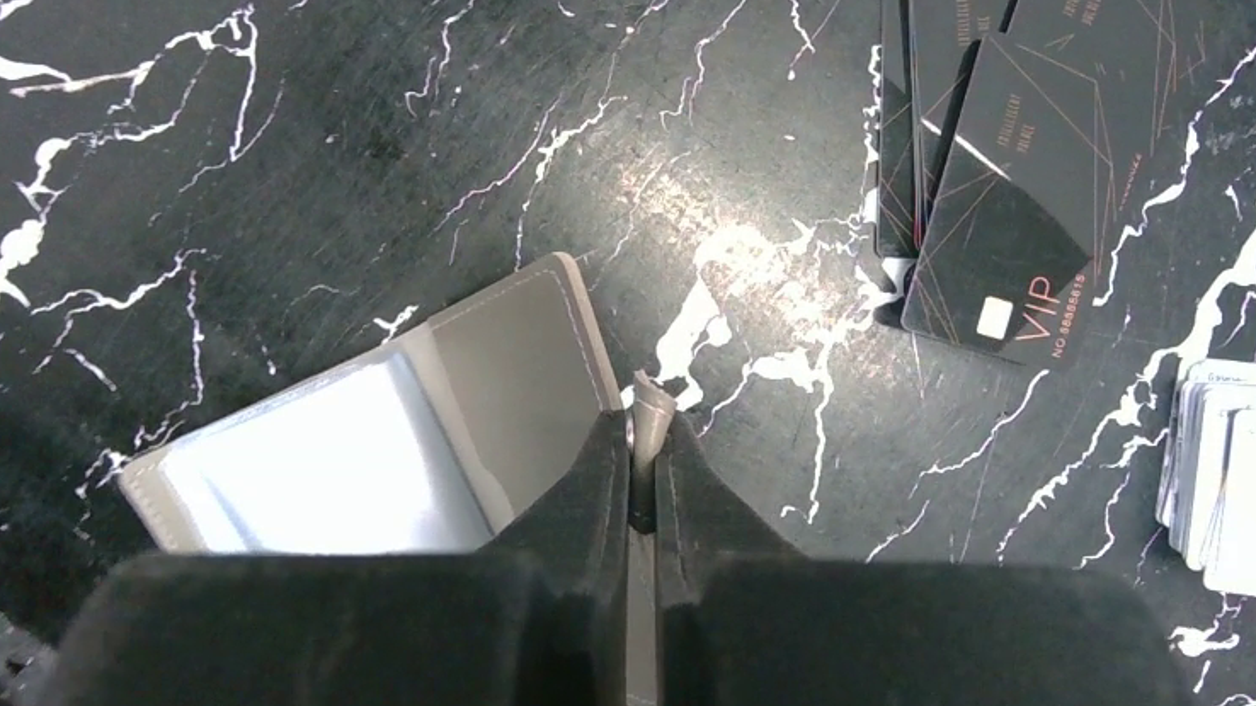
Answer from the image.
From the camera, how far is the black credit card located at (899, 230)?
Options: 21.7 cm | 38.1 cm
21.7 cm
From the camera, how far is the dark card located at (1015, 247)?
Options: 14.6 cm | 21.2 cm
21.2 cm
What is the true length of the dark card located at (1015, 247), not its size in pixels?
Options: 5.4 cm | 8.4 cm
8.4 cm
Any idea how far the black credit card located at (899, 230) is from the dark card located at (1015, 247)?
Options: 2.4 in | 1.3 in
1.3 in
